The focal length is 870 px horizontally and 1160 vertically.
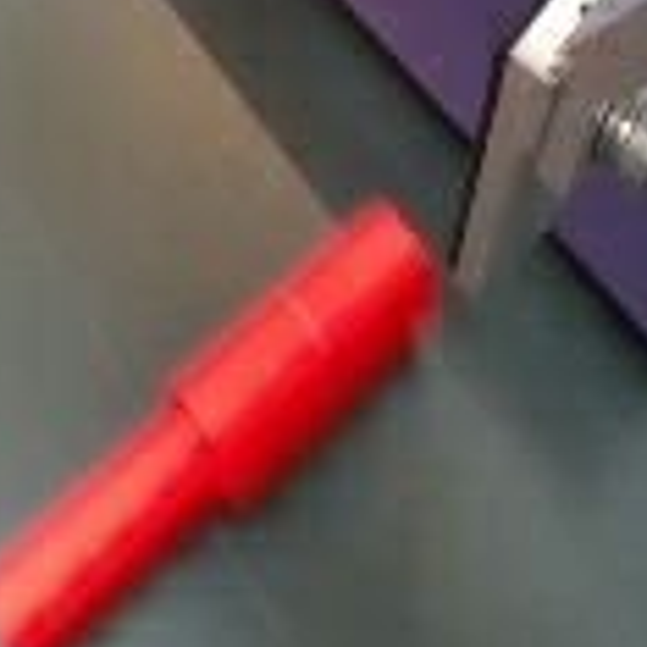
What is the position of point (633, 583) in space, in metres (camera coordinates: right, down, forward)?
(0.060, 0.038, 0.178)

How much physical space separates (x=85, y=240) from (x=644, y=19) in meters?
0.135

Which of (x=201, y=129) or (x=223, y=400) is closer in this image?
(x=223, y=400)

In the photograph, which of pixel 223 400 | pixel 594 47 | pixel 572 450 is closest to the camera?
pixel 594 47

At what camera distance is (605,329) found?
0.201 metres

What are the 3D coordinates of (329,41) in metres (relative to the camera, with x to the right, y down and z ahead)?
(0.001, -0.056, 0.227)

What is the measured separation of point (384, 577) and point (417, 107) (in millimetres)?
93

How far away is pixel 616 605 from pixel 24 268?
0.136 m

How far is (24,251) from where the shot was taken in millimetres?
194

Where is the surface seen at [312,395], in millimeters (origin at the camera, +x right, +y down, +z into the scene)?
(-2, 10, 170)

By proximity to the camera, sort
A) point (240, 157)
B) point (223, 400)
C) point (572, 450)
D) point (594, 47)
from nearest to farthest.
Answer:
point (594, 47)
point (223, 400)
point (572, 450)
point (240, 157)

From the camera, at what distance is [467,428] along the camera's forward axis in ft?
0.617

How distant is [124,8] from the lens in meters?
0.226

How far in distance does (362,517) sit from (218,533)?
29mm

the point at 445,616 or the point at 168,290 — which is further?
the point at 168,290

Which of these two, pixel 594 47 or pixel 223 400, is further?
pixel 223 400

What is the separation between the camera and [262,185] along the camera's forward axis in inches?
8.17

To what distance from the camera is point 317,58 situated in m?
0.225

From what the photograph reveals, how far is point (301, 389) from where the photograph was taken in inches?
6.61

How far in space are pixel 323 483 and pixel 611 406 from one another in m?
0.064

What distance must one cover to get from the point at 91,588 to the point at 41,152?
0.089m

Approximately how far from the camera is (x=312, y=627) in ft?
0.553

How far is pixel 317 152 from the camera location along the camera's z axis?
0.213 metres
